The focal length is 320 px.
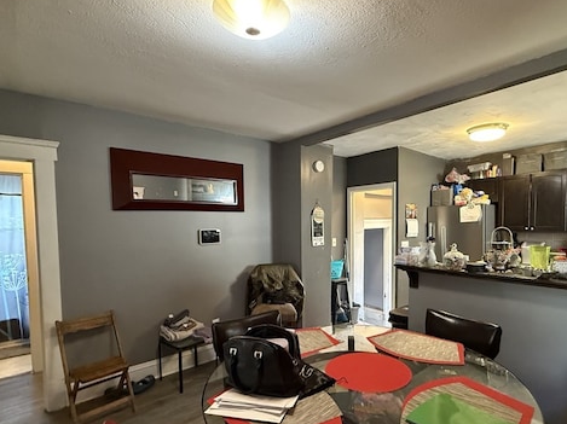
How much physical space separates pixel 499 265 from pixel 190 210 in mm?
2752

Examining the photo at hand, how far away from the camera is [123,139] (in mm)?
3009

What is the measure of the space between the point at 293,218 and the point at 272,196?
39 cm

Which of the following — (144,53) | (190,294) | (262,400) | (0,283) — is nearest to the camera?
(262,400)

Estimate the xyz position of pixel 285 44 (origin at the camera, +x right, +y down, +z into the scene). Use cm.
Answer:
(3, -88, 181)

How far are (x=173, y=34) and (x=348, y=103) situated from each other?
1374mm

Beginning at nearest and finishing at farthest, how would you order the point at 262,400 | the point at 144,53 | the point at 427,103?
the point at 262,400, the point at 144,53, the point at 427,103

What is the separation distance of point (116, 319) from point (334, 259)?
279cm

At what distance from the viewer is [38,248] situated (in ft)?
8.60

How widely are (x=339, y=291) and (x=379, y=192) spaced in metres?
1.72

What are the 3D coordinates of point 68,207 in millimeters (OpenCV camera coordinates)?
(-1662, -17, 2750)

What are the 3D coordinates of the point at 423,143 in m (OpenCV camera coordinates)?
(1.77, -0.85, 3.92)

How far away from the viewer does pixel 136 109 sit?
293 cm

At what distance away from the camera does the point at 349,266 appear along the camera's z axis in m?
4.66

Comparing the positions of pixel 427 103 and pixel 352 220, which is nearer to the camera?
pixel 427 103

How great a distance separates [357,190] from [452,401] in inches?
144

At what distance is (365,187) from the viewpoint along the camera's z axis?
14.7 ft

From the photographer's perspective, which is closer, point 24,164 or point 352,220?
point 24,164

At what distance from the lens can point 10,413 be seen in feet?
8.42

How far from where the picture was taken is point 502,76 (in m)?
1.98

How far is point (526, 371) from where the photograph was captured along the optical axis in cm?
187

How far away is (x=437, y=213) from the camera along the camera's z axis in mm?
4307

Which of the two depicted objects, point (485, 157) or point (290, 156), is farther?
point (485, 157)
